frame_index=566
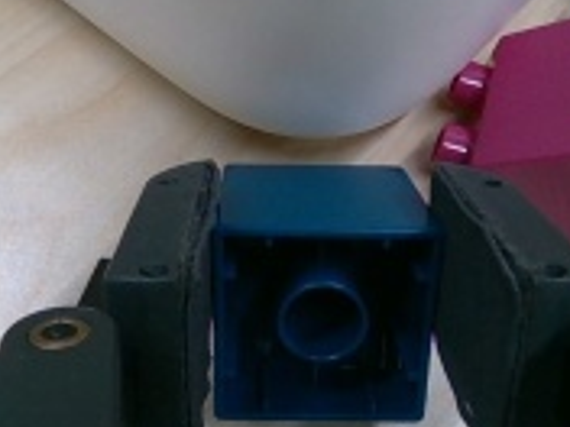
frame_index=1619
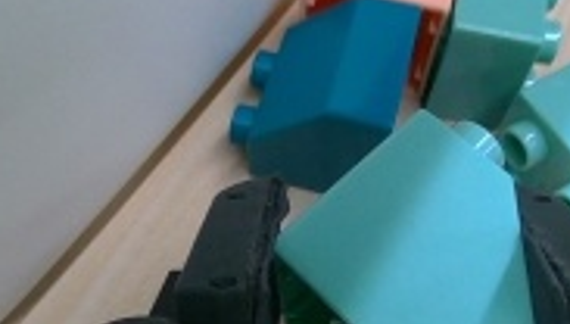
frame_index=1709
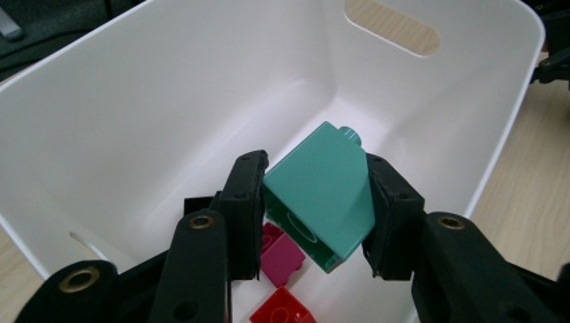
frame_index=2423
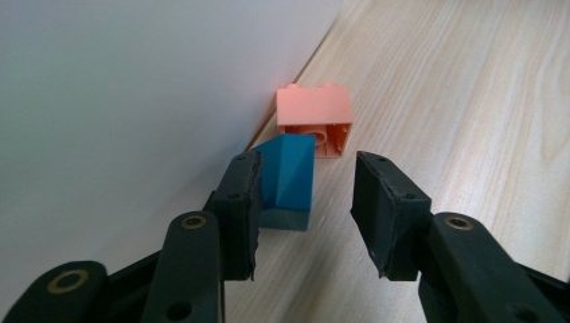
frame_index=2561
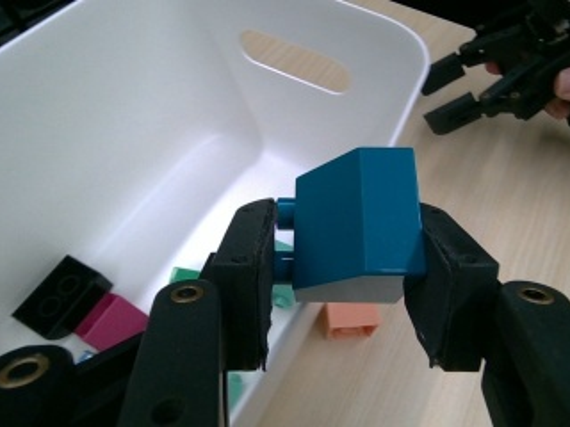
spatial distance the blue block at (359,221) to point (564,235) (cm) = 29.8
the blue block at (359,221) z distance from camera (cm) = 9.0
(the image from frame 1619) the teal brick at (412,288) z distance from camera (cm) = 8.6
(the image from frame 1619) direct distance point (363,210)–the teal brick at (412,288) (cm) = 1.3
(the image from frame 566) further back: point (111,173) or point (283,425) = point (111,173)
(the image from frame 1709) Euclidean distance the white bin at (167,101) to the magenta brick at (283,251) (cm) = 13.4
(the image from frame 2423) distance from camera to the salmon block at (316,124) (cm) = 12.4
